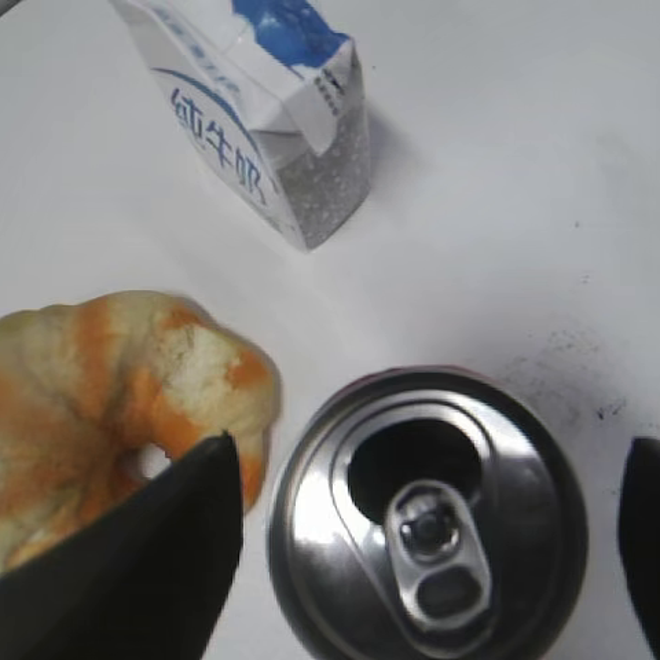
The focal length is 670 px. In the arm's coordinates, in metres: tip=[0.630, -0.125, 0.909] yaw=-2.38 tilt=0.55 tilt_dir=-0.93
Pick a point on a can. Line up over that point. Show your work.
Can: pixel (428, 530)
Going straight down, the gripper lands at: (431, 493)
Offset right in the picture ≈ -0.002 m
Offset up in the picture ≈ -0.005 m
Picture right, in the arm's axes = (cos(yaw), sin(yaw)) = (cos(-2.38), sin(-2.38)) = (-0.724, -0.690)
Picture up, in the arm's axes = (-sin(yaw), cos(yaw)) = (0.690, -0.724)
Move = offset right × picture right + offset up × picture up = -0.002 × (-0.724, -0.690) + (-0.005) × (0.690, -0.724) = (-0.002, 0.005) m
New position = tip + move = (0.630, -0.125) + (-0.002, 0.005) = (0.628, -0.120) m
Distance to move = √((-0.002)² + 0.005²) = 0.005 m
Lined up before moving (within 0.02 m)? 0.005 < 0.02, so yes
